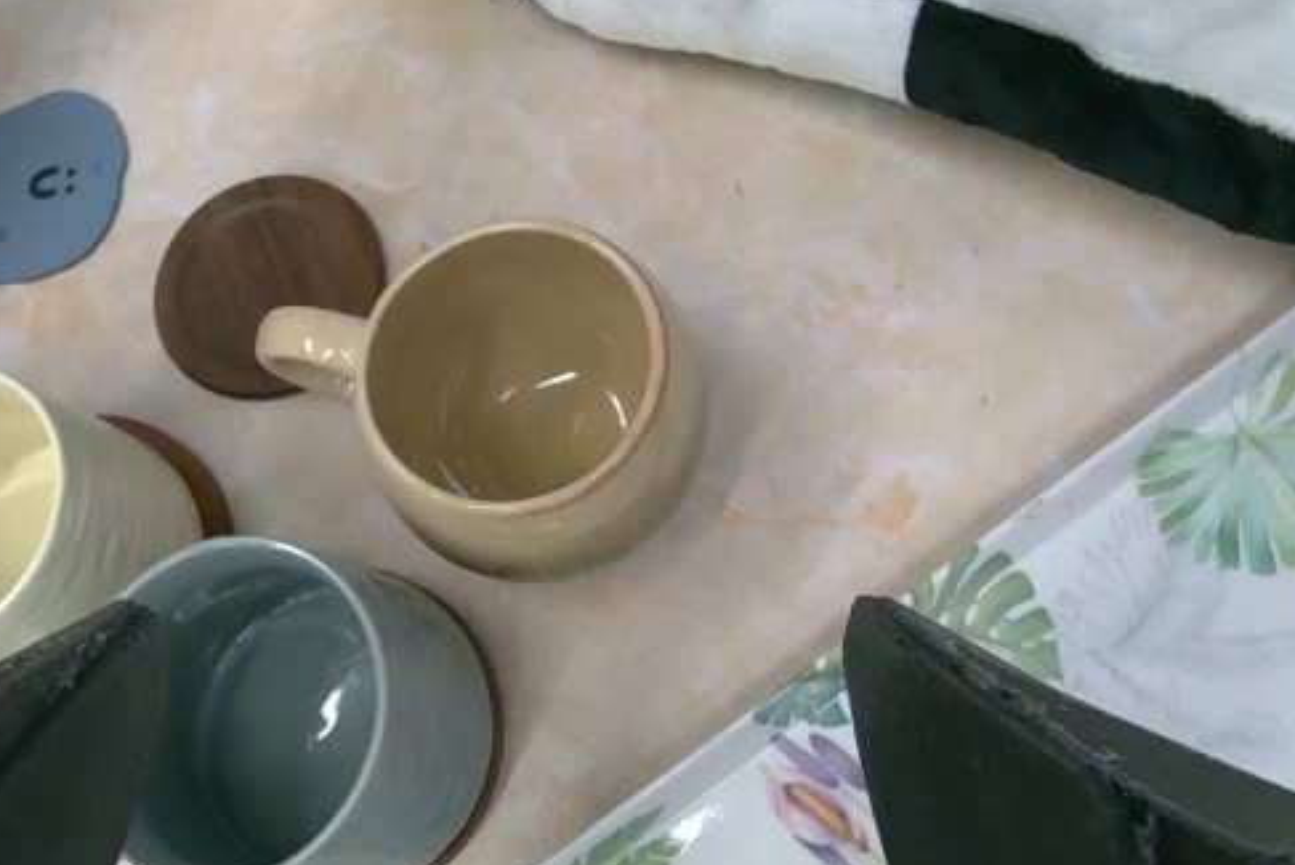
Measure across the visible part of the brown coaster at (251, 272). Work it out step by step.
Real size ≈ 8.9 cm
Edges: (184, 371), (342, 190)
Size in the image = √((342 − 184)² + (371 − 190)²) = 240 px
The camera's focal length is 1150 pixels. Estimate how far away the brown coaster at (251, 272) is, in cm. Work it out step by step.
Depth = focal length × real size ÷ size in the image = 1150 × 8.9 ÷ 240 = 42.6 cm
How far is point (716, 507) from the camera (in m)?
0.38
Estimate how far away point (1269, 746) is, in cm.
32.7
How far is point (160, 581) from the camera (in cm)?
30.8
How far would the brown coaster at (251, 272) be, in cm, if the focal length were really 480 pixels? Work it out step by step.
Depth = focal length × real size ÷ size in the image = 480 × 8.9 ÷ 240 = 17.8 cm
